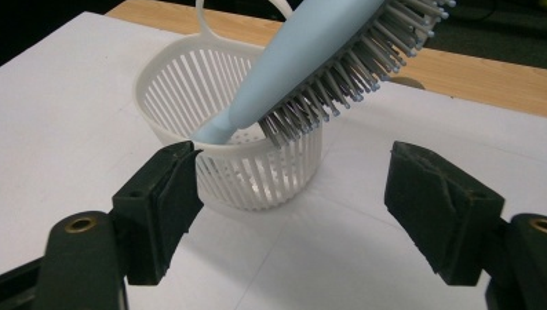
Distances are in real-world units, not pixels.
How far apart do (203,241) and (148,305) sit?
0.06 meters

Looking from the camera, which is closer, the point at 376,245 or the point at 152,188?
the point at 152,188

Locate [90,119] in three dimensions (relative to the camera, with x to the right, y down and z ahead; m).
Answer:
(-0.212, -0.041, 0.340)

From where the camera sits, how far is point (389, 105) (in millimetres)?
293

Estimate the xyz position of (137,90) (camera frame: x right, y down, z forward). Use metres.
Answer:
(-0.095, -0.045, 0.206)

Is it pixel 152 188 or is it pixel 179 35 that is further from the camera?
pixel 179 35

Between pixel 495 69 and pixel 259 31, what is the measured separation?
30.0 cm

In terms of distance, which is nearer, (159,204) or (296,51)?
(159,204)

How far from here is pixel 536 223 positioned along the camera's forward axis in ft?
0.21

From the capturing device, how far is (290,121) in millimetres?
142

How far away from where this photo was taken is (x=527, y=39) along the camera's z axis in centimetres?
141.7

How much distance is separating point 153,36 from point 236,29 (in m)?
0.12

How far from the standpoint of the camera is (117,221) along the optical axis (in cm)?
6.9

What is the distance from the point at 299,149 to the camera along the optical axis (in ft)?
0.64

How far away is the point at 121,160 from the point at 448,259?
0.29 metres

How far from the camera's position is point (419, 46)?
0.10 metres

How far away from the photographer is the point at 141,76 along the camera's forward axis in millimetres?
215
